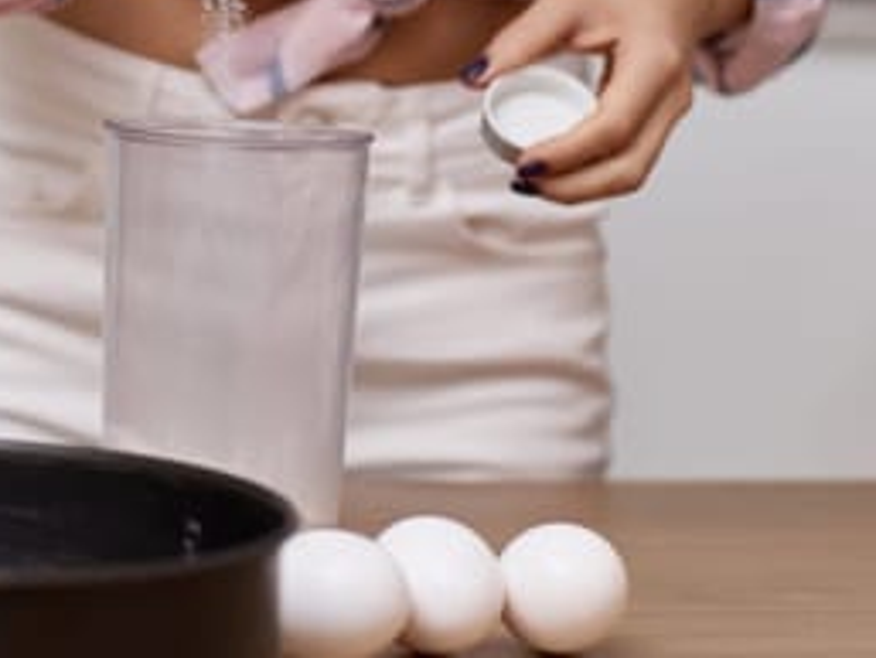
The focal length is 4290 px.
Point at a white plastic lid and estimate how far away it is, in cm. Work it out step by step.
Pixel: (533, 107)
Endpoints: (482, 131), (587, 86)
Size in pixels = √((587 - 482)² + (131 - 86)²) = 114 px
Actual size ≈ 4.9 cm
Depth = focal length · actual size / size in pixels = 4290 · 4.9 / 114 = 184.4 cm
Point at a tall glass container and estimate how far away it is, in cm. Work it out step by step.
Pixel: (236, 298)
Endpoints: (223, 121), (253, 479)
Size in pixels = √((253 - 223)² + (479 - 121)²) = 359 px
Actual size ≈ 14.1 cm
Depth = focal length · actual size / size in pixels = 4290 · 14.1 / 359 = 168.5 cm
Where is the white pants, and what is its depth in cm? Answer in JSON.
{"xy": [424, 271], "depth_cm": 212.0}
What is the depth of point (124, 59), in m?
2.122
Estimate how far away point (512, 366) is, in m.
2.123
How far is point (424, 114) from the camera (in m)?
2.106
